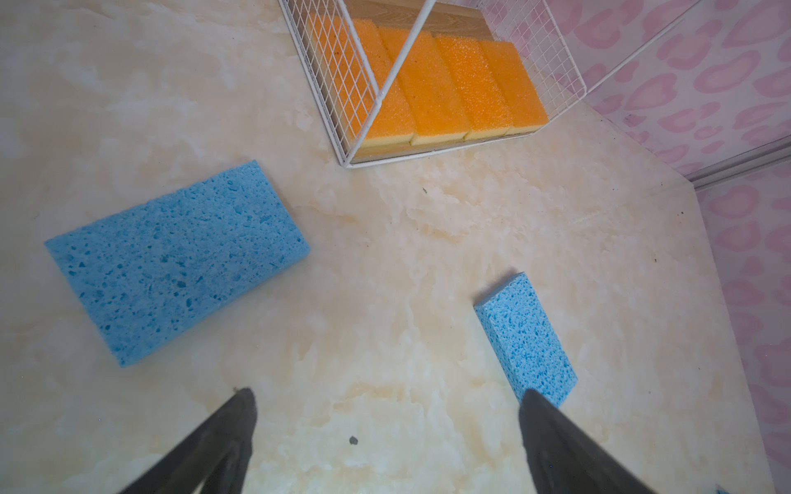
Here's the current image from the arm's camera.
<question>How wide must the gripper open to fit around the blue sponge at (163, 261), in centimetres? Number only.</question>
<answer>7.5</answer>
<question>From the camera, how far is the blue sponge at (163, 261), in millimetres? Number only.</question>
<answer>167</answer>
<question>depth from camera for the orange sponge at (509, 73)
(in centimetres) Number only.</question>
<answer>35.4</answer>
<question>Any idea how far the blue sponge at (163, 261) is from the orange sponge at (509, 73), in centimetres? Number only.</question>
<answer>40.9</answer>
